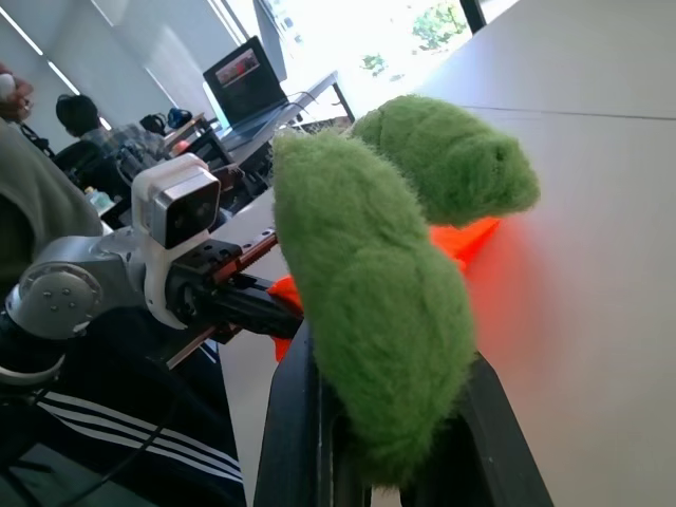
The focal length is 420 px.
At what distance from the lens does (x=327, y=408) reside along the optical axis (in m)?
0.059

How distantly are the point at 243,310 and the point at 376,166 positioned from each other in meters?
0.194

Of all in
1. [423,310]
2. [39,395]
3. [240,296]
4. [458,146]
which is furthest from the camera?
[39,395]

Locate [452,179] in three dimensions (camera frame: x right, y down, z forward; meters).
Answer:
(0.022, -0.014, 0.081)

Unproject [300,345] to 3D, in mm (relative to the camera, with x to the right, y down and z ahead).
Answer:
(-6, 16, 70)

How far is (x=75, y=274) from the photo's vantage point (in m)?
0.285

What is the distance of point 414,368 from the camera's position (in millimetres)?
58

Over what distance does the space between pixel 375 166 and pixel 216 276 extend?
203 millimetres

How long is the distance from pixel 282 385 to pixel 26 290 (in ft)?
0.970

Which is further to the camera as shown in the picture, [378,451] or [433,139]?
[433,139]

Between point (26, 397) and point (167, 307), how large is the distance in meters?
0.169

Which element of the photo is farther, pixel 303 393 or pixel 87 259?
pixel 87 259

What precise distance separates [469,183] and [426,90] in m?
0.634

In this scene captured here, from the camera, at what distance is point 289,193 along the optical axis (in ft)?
0.203

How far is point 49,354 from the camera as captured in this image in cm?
31.5

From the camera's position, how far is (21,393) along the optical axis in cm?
31.8

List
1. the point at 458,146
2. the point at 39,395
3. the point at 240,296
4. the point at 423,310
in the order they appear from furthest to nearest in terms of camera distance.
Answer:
the point at 39,395
the point at 240,296
the point at 458,146
the point at 423,310

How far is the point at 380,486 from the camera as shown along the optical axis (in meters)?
0.062

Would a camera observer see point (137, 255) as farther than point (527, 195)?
Yes

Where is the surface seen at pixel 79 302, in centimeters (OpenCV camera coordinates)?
(-18.2, 3.6, 29.3)

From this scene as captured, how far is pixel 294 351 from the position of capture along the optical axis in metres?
0.071

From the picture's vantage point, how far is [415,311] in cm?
5.8
